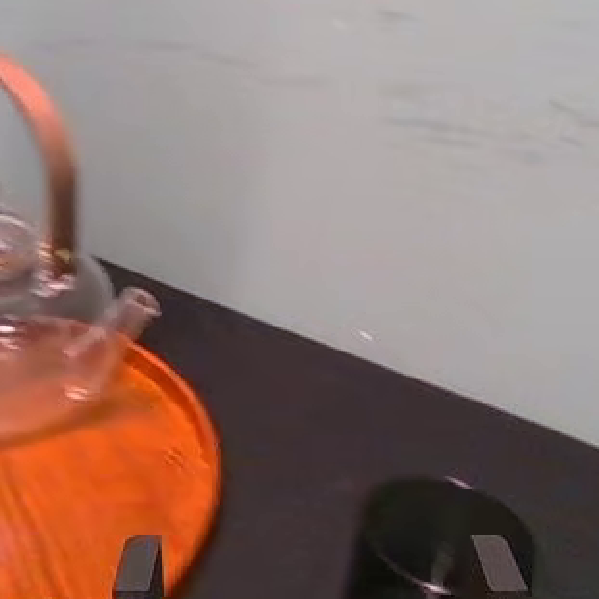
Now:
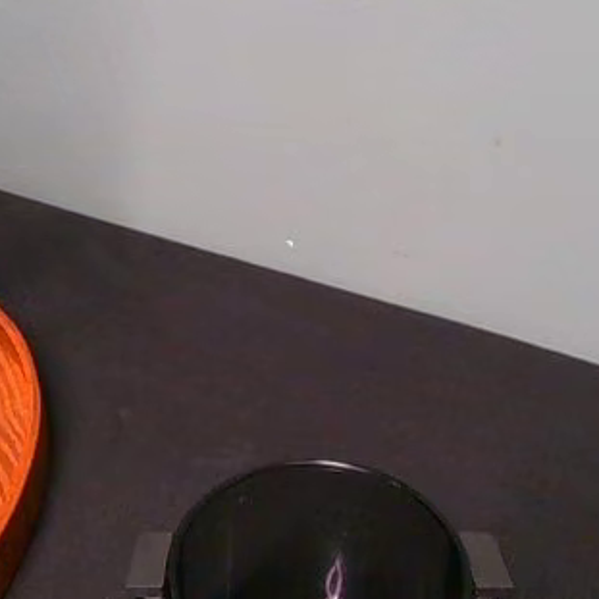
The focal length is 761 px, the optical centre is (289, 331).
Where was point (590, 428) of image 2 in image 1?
[595, 488]
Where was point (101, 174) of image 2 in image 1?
[216, 265]
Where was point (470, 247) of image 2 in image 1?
[511, 350]
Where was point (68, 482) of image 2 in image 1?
[231, 491]
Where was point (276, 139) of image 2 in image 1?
[369, 256]
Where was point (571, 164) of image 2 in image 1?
[590, 299]
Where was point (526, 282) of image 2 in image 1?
[551, 379]
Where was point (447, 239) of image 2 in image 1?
[494, 343]
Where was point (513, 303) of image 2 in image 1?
[539, 394]
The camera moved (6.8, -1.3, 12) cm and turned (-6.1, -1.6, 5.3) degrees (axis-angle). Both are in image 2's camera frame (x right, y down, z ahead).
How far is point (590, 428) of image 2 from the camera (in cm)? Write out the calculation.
In image 1: (595, 488)
Lens distortion: small
Corrected for the turn = (595, 488) rotated by (6.1, 1.6, -5.3) degrees = (625, 377)
Parallax in y = 377 − 428 = -51 px
Pixels from centre = 377 − 331 = 46 px
Depth = (focal length × move down − pixels from centre × move ahead) ÷ parallax = (761 × (-1.3) − 46 × 12) ÷ (-51) = (-989.3 − 552) ÷ (-51) = -1541.3 ÷ (-51) = 30.2 cm
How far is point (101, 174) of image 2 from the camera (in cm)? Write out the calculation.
In image 1: (216, 265)
Lens distortion: small
Corrected for the turn = (216, 265) rotated by (6.1, 1.6, -5.3) degrees = (227, 189)
Parallax in x = 227 − 101 = 126 px
Pixels from centre = 227 − 289 = -62 px
Depth = (focal length × move right − pixels from centre × move ahead) ÷ parallax = (761 × 6.8 − (-62) × 12) ÷ 126 = (5174.8 − (-744)) ÷ 126 = 5918.8 ÷ 126 = 47.0 cm
